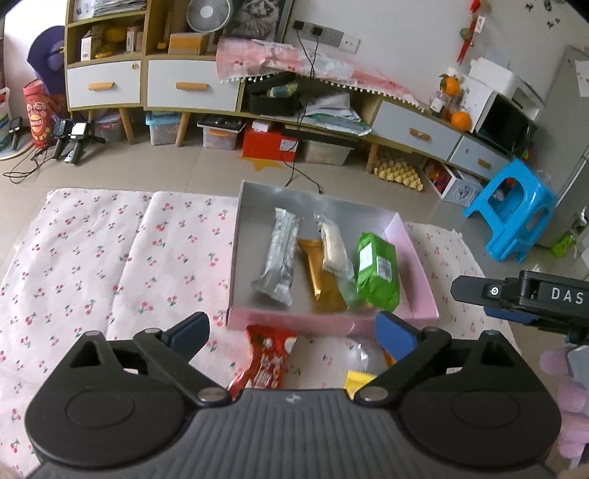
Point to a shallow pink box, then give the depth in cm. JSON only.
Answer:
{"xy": [331, 321], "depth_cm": 26.1}

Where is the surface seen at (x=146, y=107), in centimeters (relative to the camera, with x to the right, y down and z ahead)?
(-56.2, -55.0, 84.5)

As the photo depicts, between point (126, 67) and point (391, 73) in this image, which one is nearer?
point (126, 67)

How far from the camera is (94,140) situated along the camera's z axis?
881 mm

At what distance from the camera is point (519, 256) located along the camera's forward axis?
1.119 metres

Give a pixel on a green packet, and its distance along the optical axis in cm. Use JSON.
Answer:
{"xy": [380, 272], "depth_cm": 30.8}

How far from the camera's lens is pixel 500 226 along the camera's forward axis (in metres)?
1.037

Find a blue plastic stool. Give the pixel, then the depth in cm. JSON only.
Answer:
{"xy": [512, 218], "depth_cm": 97.8}

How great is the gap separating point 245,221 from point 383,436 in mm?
339

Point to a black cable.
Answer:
(293, 169)

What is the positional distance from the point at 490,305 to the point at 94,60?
1.244m

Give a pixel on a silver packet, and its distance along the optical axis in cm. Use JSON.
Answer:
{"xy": [279, 258], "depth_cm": 30.3}

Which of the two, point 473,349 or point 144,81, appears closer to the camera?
point 473,349

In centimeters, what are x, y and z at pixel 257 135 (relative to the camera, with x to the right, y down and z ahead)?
(-13.5, -45.0, 100.4)

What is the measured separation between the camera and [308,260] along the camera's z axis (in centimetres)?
33.5

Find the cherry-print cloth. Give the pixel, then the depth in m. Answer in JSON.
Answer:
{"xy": [110, 258], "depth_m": 0.279}

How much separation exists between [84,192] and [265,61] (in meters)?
0.766

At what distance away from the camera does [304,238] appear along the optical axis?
14.83 inches

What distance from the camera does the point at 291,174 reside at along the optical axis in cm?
106.0

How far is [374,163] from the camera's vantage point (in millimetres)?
1234

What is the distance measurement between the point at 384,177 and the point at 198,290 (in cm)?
115.3

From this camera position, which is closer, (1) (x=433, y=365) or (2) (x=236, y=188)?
(1) (x=433, y=365)

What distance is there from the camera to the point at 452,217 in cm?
120.6
